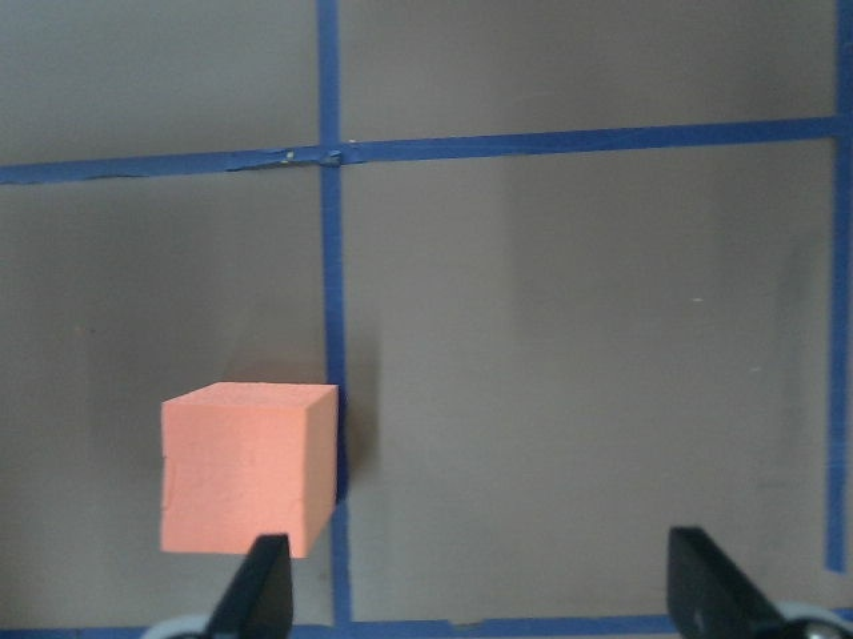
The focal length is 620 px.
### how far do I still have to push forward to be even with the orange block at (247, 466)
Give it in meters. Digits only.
0.088

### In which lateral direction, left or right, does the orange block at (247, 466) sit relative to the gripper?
left

